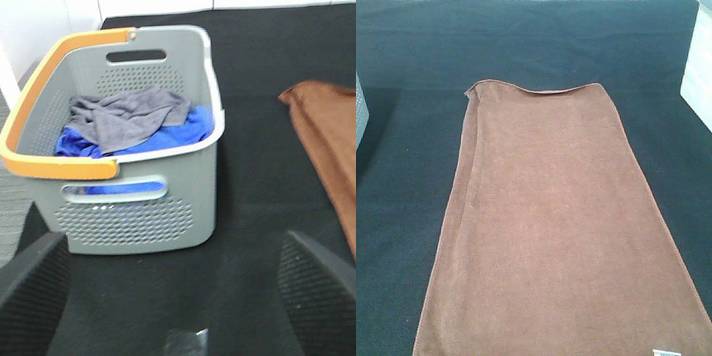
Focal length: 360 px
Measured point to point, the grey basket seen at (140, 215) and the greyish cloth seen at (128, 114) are 29.6 centimeters apart.
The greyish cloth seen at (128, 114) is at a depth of 69.3 centimeters.
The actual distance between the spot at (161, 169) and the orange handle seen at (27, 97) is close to 23.4 centimeters.
